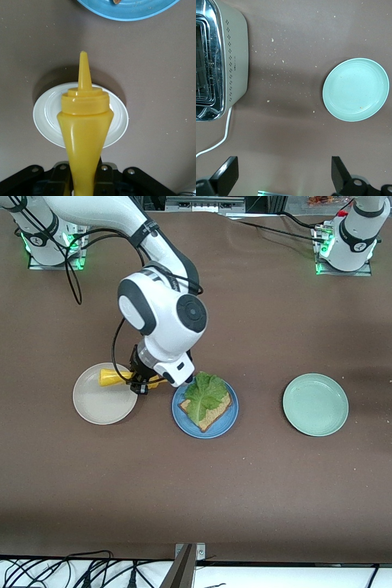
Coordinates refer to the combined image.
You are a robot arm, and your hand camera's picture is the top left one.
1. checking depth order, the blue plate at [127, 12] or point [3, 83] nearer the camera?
The blue plate at [127, 12], by the look of it.
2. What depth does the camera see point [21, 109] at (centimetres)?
Roughly 34.7 centimetres.
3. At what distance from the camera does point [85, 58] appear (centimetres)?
The camera is 11.9 centimetres from point [85, 58].
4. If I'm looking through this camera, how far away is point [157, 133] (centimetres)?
Around 39.2 centimetres.
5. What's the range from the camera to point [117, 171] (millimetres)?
Around 114 millimetres.
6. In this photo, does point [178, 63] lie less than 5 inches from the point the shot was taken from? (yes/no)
No.
